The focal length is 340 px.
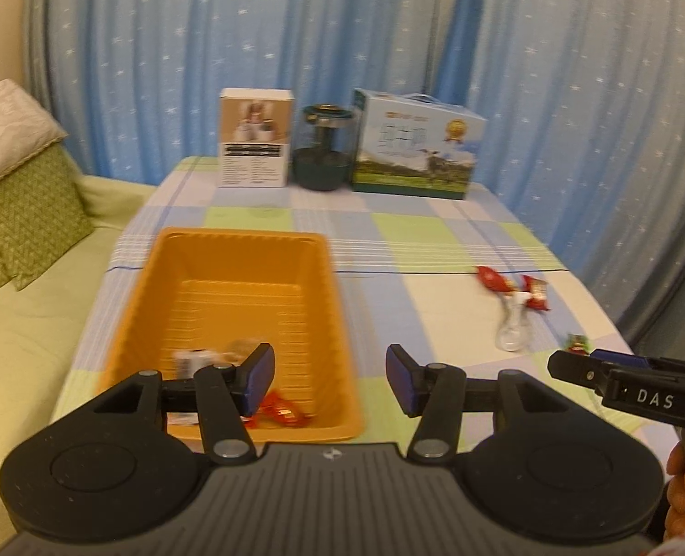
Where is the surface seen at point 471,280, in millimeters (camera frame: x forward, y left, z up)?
(513, -204, -5)

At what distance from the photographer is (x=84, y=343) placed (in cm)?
30.6

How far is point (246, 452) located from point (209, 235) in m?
0.375

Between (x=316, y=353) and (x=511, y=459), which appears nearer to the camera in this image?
(x=511, y=459)

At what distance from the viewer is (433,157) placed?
0.677 m

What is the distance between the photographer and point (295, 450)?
60 millimetres

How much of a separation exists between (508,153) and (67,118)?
1568 millimetres

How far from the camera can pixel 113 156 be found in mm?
1005

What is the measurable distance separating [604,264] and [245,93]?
1.288 m

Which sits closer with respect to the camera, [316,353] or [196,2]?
[316,353]

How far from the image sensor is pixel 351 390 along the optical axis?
0.262 meters

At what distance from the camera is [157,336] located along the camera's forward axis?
321 mm

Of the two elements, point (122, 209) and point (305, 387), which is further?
point (122, 209)

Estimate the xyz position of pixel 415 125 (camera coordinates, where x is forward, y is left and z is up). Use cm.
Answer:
(62.7, -14.7, 30.4)

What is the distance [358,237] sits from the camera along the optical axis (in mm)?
559

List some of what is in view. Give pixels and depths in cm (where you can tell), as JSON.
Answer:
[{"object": "dark glass jar", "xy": [323, 150]}, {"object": "milk carton case", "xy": [414, 150], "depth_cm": 66.1}, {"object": "orange tray", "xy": [331, 299], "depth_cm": 34.3}, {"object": "white box", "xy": [255, 139], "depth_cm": 58.8}]

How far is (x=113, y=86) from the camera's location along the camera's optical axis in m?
0.842

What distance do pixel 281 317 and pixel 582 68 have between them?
1004 mm
